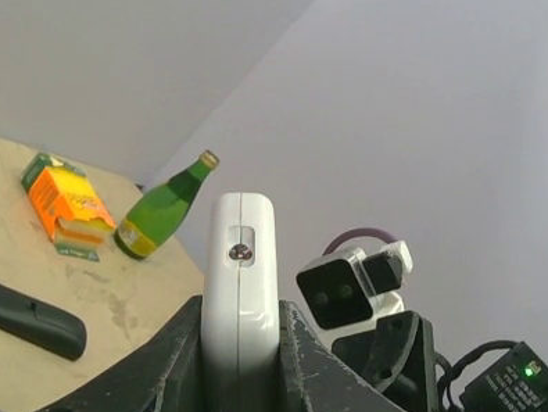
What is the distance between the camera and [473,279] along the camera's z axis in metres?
0.802

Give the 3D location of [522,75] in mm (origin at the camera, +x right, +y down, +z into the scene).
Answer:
(377, -197, 823)

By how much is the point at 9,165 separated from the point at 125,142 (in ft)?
0.828

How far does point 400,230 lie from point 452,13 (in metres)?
0.364

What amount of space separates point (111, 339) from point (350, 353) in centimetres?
37.8

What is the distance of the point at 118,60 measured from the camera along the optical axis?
0.792 metres

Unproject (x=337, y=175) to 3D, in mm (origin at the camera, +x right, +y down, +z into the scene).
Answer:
(107, -51, 915)

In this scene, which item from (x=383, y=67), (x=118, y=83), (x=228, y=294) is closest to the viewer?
(x=228, y=294)

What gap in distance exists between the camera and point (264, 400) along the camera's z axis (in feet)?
0.391

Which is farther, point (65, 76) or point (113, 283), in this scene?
point (65, 76)

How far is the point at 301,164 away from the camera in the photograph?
0.945 meters

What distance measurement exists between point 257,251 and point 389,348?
15.6 centimetres

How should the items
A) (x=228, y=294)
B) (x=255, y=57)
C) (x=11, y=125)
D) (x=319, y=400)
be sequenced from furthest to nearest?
1. (x=255, y=57)
2. (x=11, y=125)
3. (x=228, y=294)
4. (x=319, y=400)

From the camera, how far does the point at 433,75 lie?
0.879m

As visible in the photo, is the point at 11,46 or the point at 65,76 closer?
the point at 11,46

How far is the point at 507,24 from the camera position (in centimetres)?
84.5

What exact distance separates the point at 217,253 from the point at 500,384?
24.2 cm

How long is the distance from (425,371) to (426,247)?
605 mm

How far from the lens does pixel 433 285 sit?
82.3 cm

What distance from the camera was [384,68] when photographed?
914 millimetres

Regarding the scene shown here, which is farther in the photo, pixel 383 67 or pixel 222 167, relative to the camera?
pixel 222 167

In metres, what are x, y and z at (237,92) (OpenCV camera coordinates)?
(-0.068, -0.213, 1.023)

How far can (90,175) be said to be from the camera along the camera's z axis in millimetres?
888
